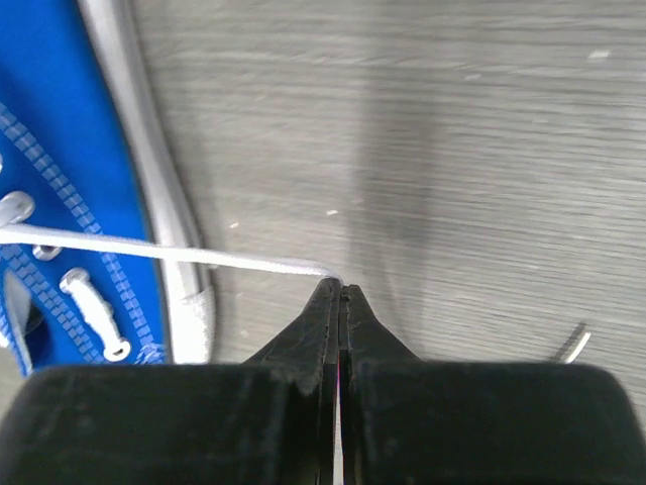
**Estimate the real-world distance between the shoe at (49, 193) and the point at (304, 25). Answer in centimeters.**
It's about 10.9 cm.

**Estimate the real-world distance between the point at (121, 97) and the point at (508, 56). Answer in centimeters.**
It's about 13.3 cm.

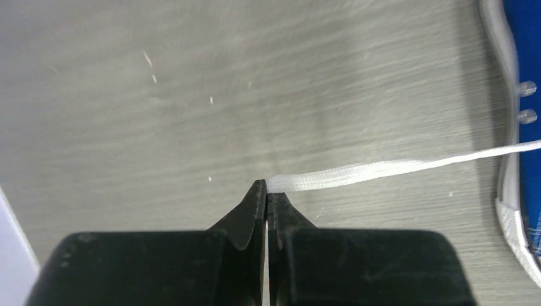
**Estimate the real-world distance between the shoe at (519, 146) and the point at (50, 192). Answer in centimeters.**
It's about 43.2 cm.

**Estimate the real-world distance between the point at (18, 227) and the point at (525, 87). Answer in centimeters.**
It's about 51.0 cm.

